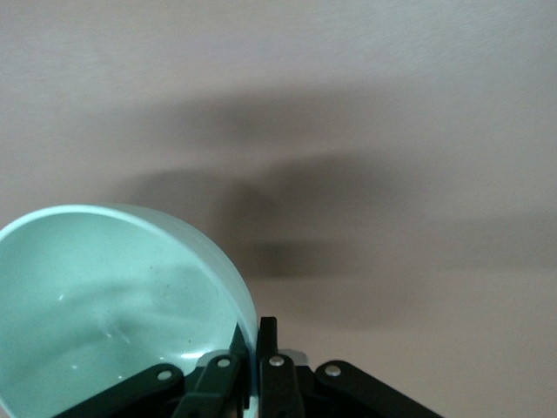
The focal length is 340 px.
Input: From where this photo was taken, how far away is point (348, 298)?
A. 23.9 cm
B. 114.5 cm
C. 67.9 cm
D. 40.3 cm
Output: A. 23.9 cm
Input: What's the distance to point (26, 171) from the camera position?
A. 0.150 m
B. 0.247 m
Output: B. 0.247 m
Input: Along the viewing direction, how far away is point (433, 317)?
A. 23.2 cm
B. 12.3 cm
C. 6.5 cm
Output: A. 23.2 cm
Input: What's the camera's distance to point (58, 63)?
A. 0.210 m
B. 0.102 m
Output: A. 0.210 m
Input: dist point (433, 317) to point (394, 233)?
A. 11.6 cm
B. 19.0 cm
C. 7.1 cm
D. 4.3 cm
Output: C. 7.1 cm
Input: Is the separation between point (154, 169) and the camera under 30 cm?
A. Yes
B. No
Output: A. Yes
